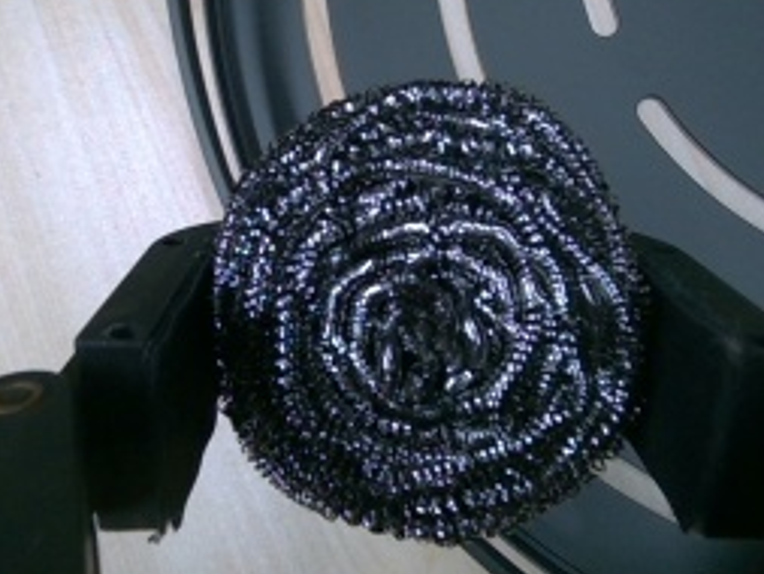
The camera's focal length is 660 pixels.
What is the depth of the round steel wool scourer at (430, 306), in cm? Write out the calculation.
True size ≈ 4.7 cm
Edge pixels: (430, 83), (430, 539)
Size in pixels = 539 − 83 = 456 px
Depth = focal length × true size / size in pixels = 660 × 4.7 / 456 = 6.8 cm
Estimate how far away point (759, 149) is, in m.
0.178
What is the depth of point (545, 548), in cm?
17.9
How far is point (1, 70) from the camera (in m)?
0.209
